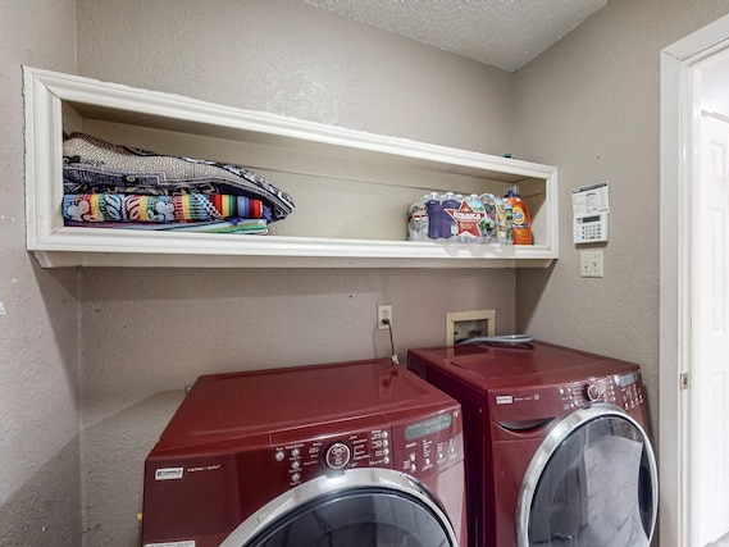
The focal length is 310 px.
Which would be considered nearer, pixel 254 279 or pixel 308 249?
pixel 308 249

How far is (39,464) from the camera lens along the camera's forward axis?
74 cm

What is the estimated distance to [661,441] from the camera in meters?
1.07

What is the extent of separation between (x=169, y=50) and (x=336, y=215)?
2.62 ft

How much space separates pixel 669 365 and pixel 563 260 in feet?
1.73

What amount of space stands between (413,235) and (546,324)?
0.81 m

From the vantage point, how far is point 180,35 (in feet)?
3.46

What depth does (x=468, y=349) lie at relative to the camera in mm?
1343

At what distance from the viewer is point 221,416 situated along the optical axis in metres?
0.74

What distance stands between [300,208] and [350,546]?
1.03 m

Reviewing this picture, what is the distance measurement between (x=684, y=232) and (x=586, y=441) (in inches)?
29.9

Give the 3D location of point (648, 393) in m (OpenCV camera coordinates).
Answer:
(1.00, 0.43, 1.11)

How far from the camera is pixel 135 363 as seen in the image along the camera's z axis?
1018 mm

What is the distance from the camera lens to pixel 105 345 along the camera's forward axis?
987 mm

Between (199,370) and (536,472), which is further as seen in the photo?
(199,370)

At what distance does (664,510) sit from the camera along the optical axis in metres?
1.07

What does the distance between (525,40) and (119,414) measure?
2.22 meters

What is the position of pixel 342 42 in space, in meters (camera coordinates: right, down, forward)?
(-0.09, -0.97, 1.28)

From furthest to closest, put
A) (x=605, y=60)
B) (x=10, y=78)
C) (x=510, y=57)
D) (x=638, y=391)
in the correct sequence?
(x=510, y=57) → (x=605, y=60) → (x=638, y=391) → (x=10, y=78)

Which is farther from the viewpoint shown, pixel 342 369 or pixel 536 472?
pixel 342 369

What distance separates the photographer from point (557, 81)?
143cm

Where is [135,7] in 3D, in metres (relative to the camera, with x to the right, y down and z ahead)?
(-0.76, -0.88, 1.00)

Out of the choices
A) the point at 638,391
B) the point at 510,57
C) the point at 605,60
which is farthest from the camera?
the point at 510,57
